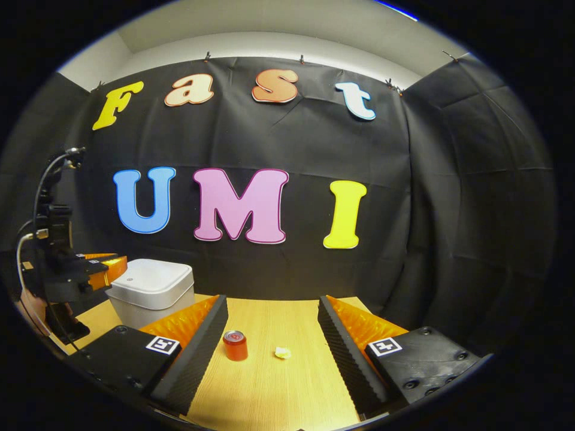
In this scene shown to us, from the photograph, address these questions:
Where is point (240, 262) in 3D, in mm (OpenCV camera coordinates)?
(-161, 185, 631)

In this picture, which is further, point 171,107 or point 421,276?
point 421,276

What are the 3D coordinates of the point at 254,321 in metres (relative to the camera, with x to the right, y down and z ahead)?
(-0.102, 0.409, 0.550)

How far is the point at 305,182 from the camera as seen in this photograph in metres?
0.593

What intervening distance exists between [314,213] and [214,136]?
44.9cm

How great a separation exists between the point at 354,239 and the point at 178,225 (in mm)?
622

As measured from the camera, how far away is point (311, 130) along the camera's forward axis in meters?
0.573

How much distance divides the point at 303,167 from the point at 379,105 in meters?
0.457

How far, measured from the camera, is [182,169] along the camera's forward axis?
1.911 feet

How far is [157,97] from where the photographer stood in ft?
1.729

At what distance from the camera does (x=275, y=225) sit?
1.999 ft

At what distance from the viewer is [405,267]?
2.096 feet

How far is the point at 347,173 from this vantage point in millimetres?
593

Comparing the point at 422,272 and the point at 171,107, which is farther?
the point at 422,272

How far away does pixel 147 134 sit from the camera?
54.9 centimetres

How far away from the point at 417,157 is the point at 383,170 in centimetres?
18.6

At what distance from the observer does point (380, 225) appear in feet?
2.047

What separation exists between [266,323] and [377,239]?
0.508m

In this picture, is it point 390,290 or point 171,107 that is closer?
point 171,107

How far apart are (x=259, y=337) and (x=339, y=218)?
49.7cm

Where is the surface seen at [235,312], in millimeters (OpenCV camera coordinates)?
(-178, 396, 586)
